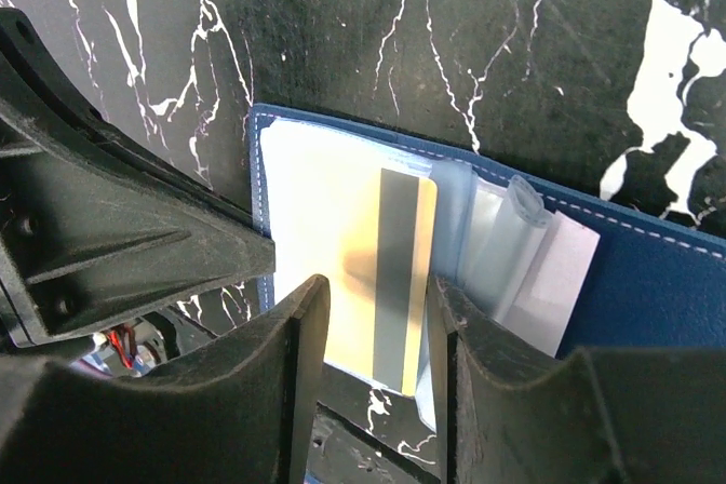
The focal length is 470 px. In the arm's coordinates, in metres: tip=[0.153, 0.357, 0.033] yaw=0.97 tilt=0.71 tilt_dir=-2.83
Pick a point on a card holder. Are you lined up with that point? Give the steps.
Card holder: pixel (684, 290)
Spot straight below the gripper: (388, 275)
Gap right in the image ≈ 0.081 m
Gap up in the image ≈ 0.019 m, ignoring height (the point only appears below the landing spot because of the viewpoint)
Image right, in the arm's axes = (cos(yaw), sin(yaw)) = (cos(0.97), sin(0.97)) = (0.565, 0.825)
Image up, in the arm's axes = (-sin(yaw), cos(yaw)) = (-0.825, 0.565)
Move = gap right · image right + gap up · image up = 0.081 · (0.565, 0.825) + 0.019 · (-0.825, 0.565) = (0.030, 0.078) m
Goal = tip + move = (0.153, 0.357) + (0.030, 0.078) = (0.183, 0.435) m
Length of the move = √(0.030² + 0.078²) = 0.084 m
Lined up (within 0.02 m)? 0.084 ≥ 0.02, so no
